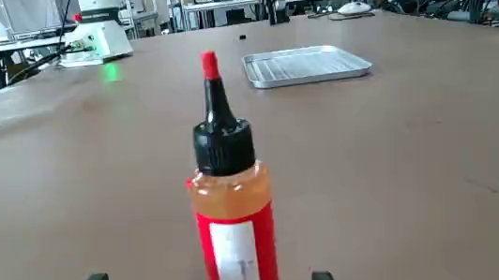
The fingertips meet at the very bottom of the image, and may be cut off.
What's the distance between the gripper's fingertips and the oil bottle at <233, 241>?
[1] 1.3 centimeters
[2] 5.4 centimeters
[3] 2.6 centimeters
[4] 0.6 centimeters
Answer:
[3]
